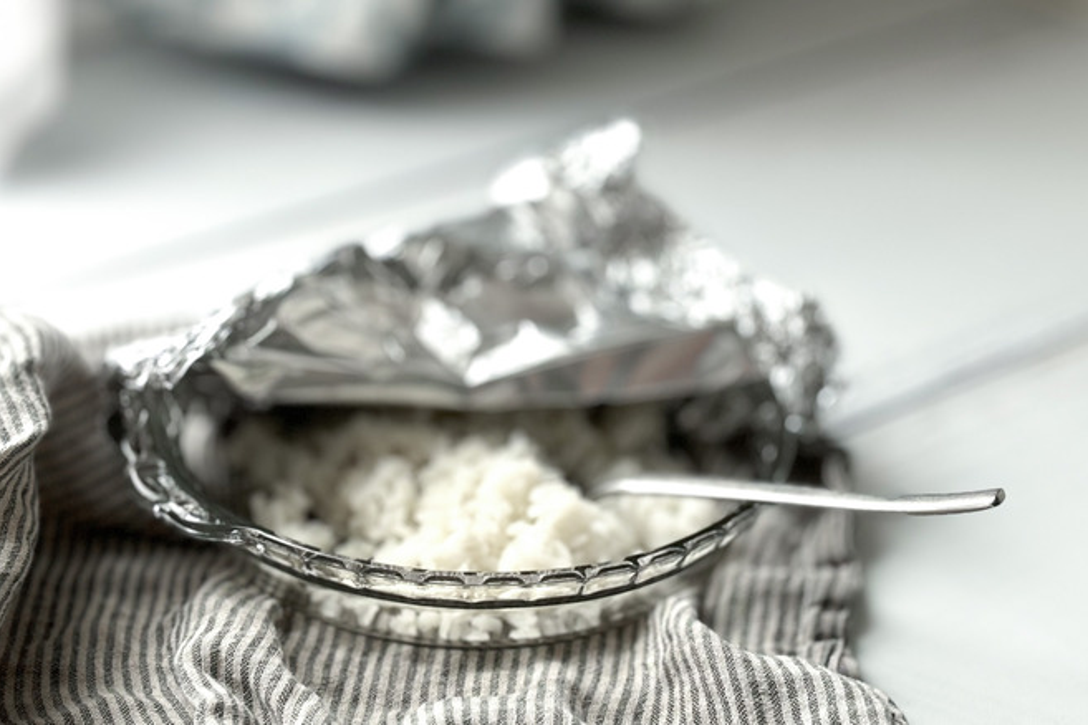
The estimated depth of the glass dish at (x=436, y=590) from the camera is 68.0 centimetres.
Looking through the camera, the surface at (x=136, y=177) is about 104.4 centimetres away.
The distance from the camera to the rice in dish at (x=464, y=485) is 73.8 centimetres.
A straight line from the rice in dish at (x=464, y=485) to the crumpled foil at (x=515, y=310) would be 10.4 centimetres long.
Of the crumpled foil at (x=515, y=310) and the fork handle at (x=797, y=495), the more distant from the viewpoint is the crumpled foil.
